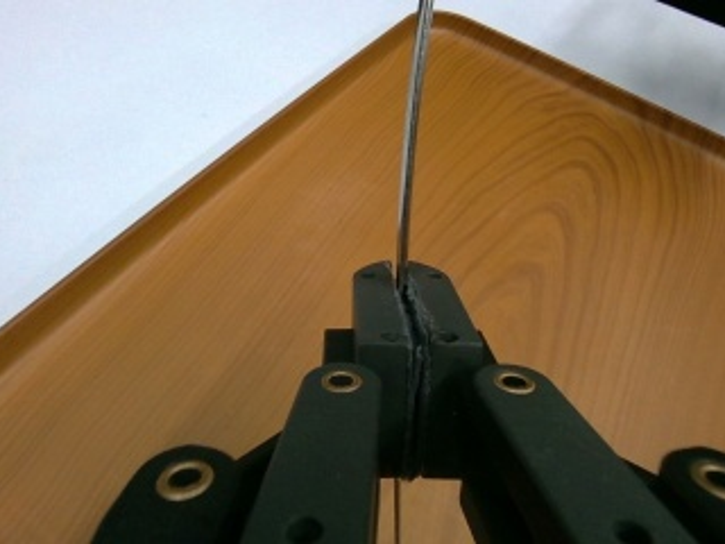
Operator: how far away is the surface at (644, 55) from the tray at (608, 227)
Measure in cm.
Robot: ~22.0 cm
Operator: Could you estimate how far the tray at (608, 227) is from the camera (cm)?
Robot: ~25.8 cm
Operator: Say the depth of the surface at (583, 291). Measure in cm.
Robot: ~22.9 cm
Operator: The surface at (198, 316) — depth (cm)?
Robot: ~18.8 cm
Operator: The surface at (524, 261) is how far from the camera (cm)?
Robot: ~23.4 cm
Operator: The surface at (603, 41) to the surface at (506, 171), how far (cm)?
Robot: ~20.9 cm
Operator: What distance separates the surface at (451, 440) from the camera (cm)?
Robot: ~8.2 cm
